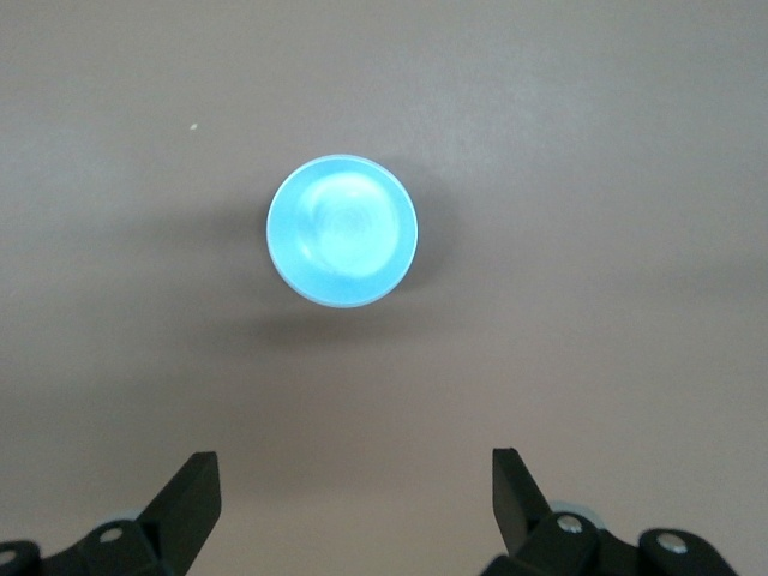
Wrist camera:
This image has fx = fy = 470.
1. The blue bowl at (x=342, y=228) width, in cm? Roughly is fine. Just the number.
12
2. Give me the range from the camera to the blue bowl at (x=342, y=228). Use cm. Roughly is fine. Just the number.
41
